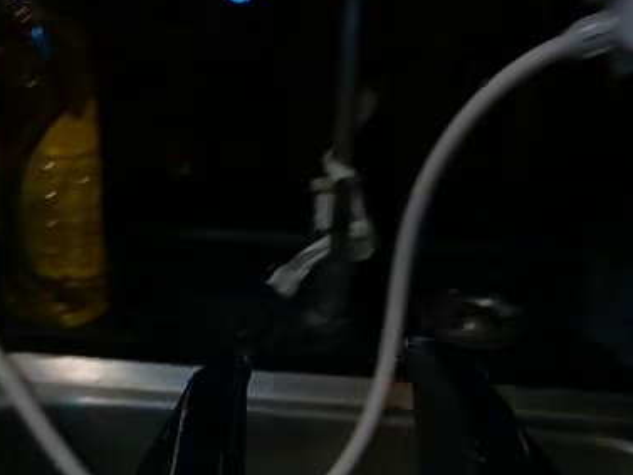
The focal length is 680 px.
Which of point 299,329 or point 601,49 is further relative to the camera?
point 299,329

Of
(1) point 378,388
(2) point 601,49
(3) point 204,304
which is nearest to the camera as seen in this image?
(2) point 601,49

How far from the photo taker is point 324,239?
441mm

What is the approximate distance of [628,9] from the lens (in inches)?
13.19

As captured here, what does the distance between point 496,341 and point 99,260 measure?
0.288 metres

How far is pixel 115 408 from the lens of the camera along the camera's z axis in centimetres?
43.8

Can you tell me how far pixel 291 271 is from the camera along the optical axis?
1.451ft

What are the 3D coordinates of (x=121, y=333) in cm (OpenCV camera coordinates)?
(-14.1, 6.9, 47.4)

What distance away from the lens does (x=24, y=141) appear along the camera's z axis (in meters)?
0.457

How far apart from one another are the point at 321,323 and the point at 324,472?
0.345 ft

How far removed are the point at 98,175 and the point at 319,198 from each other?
15.5cm

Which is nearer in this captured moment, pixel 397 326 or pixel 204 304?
pixel 397 326

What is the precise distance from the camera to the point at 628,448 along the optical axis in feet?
1.399

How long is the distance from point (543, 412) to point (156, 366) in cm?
25.9

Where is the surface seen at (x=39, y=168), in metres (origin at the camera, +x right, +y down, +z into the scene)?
(-0.195, -0.049, 0.462)

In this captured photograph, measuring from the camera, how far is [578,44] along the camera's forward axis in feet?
1.114

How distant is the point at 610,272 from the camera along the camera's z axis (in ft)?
1.561

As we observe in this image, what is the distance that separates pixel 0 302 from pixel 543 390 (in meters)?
0.398

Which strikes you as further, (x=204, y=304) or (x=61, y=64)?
(x=204, y=304)

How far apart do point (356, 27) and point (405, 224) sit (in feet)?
0.411

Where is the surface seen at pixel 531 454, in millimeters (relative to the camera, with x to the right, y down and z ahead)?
(26, 26, 81)

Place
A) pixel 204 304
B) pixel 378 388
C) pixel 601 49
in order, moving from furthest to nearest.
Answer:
1. pixel 204 304
2. pixel 378 388
3. pixel 601 49

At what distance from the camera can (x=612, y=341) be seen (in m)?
0.476
